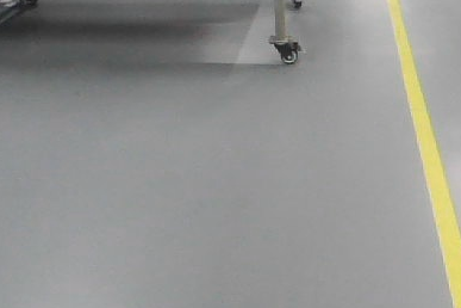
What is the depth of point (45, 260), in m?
1.39
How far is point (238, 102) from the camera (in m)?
2.06
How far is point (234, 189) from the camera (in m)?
1.63
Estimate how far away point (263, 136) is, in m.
1.89
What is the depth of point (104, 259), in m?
1.39
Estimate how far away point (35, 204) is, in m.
1.60
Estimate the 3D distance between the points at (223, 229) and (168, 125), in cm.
57.4
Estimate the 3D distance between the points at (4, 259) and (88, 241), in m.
0.19
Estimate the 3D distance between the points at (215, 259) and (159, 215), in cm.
23.6
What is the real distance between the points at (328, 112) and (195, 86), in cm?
53.0
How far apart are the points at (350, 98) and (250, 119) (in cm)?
40.4
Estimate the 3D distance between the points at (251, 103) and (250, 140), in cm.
25.7
